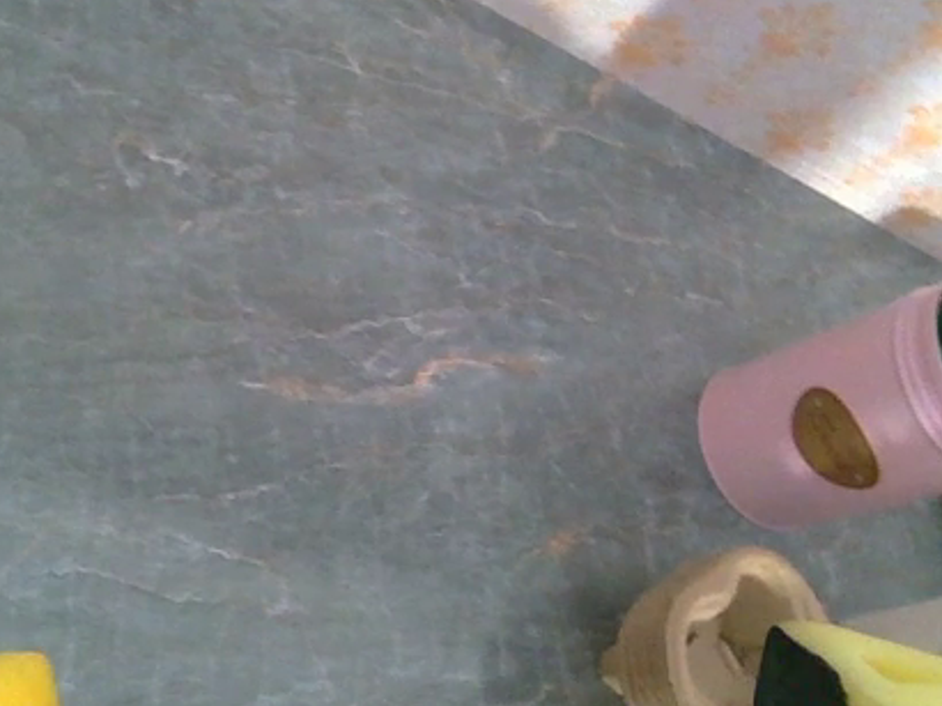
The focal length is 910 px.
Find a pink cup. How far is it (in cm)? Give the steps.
Position in the image: (846, 424)
Endpoints: (812, 339), (881, 509)
Size in the image = sqrt((881 - 812)**2 + (509 - 339)**2) = 183 px
Physical size ~ 9.8 cm
Distance from the camera = focal length * physical size / size in the image = 910 * 9.8 / 183 = 48.7 cm
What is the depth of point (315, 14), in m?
0.530
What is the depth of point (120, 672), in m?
0.357
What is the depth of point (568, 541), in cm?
47.9
